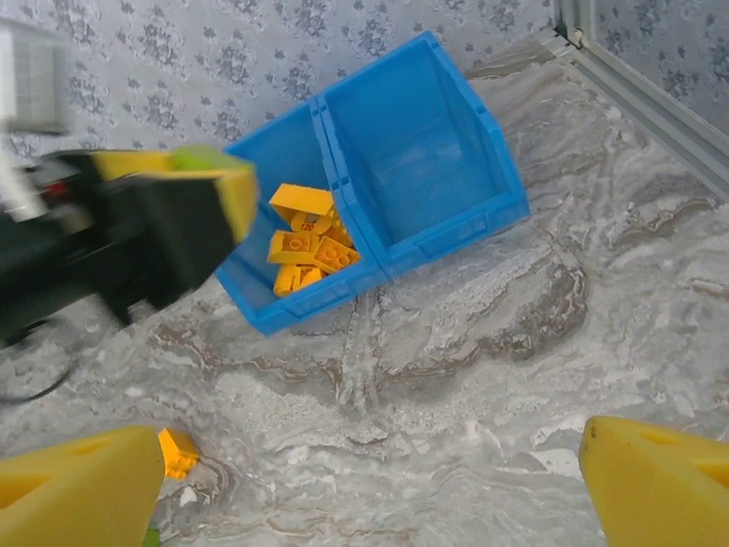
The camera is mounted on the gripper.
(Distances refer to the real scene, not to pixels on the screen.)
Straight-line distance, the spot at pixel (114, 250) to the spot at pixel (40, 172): 6 cm.
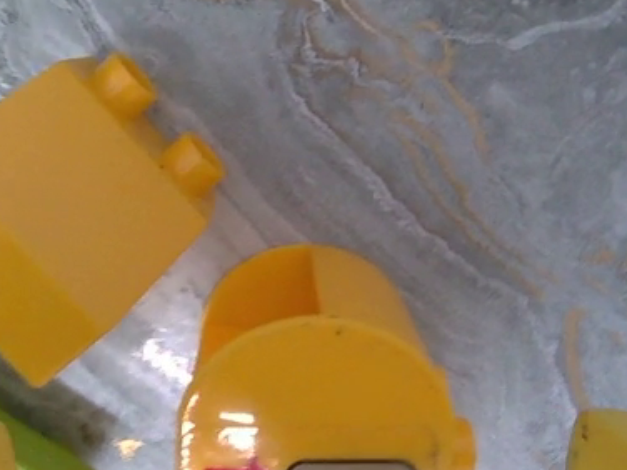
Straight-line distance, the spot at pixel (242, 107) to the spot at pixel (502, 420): 8 cm.
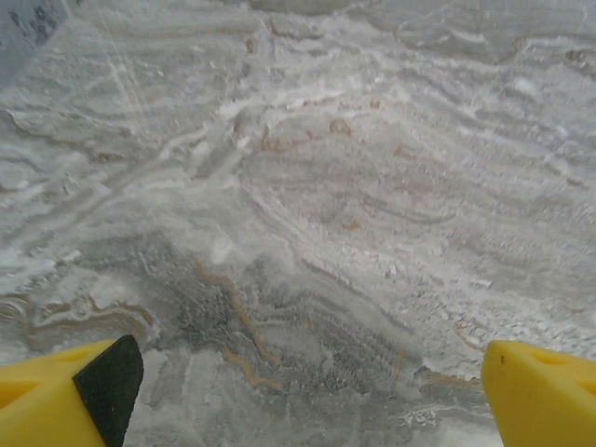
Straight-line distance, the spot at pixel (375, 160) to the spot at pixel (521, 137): 10 cm.
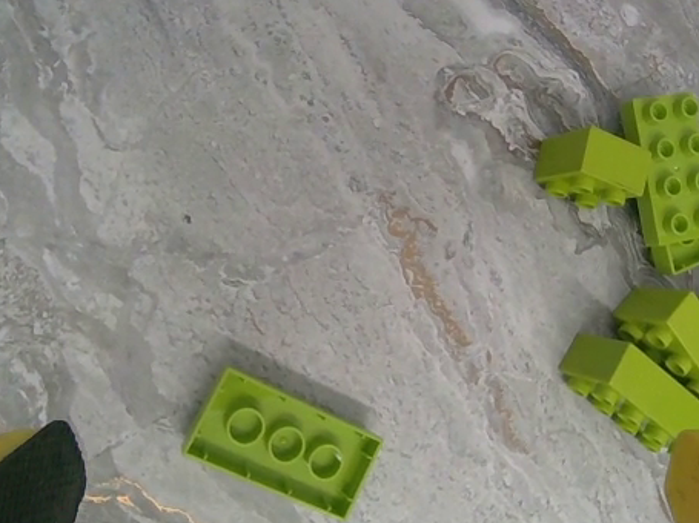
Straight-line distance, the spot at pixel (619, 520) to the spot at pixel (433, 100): 20 cm.
